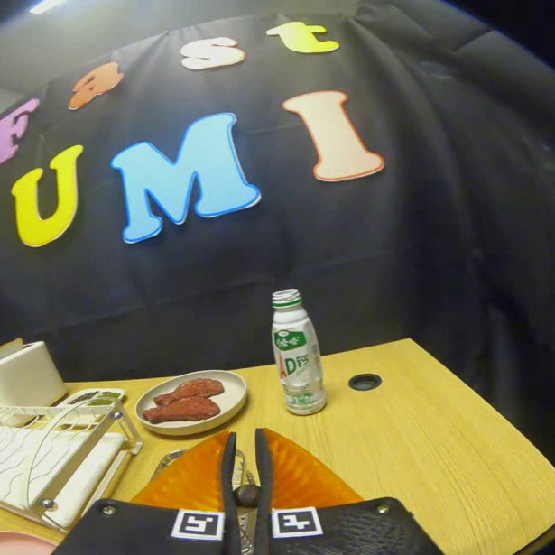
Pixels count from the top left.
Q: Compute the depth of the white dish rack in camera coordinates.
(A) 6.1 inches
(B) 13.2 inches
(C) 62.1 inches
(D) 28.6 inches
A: B
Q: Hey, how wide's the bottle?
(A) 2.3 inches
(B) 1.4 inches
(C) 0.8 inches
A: A
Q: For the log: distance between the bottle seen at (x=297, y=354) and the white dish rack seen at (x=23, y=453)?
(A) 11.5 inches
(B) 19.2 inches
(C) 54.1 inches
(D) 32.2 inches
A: B
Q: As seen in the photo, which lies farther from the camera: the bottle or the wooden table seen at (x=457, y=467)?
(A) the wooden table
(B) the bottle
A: B
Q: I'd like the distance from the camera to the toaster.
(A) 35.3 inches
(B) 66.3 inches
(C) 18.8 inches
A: C
